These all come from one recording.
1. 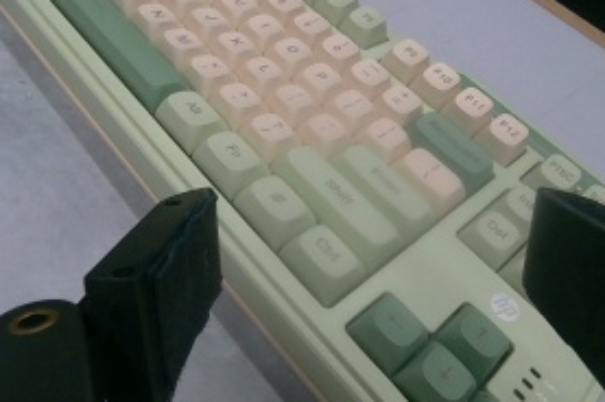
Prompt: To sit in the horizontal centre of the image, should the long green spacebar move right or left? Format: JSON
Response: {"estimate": "right"}

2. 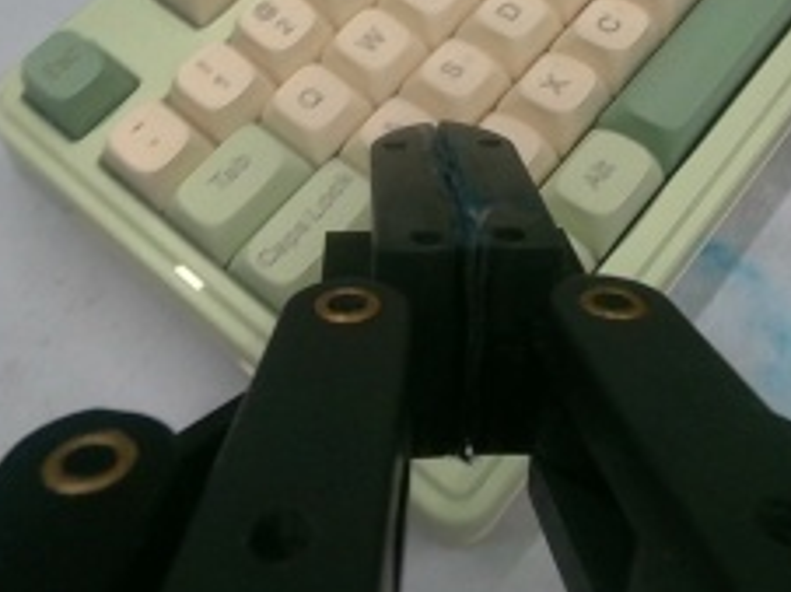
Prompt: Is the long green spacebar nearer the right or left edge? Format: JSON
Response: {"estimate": "right"}

